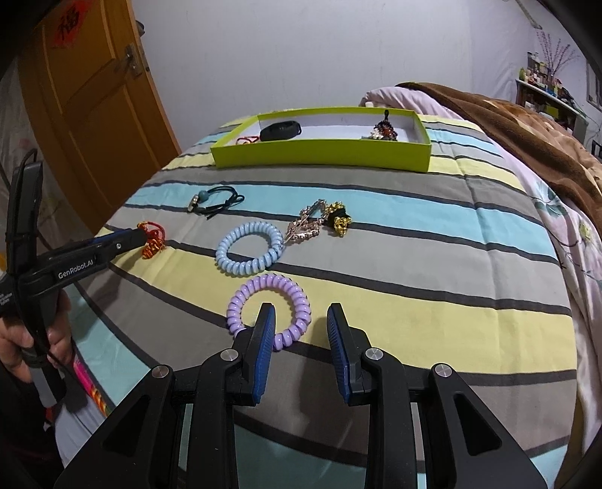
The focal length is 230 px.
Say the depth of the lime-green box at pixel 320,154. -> 24.2 centimeters
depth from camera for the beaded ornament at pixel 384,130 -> 26.2 centimeters
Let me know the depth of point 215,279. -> 16.7 centimeters
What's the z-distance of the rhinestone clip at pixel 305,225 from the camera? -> 18.7 centimeters
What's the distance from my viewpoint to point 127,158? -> 88.7 centimeters
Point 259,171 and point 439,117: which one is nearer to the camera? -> point 259,171
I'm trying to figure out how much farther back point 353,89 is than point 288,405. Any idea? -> 99.4 centimeters
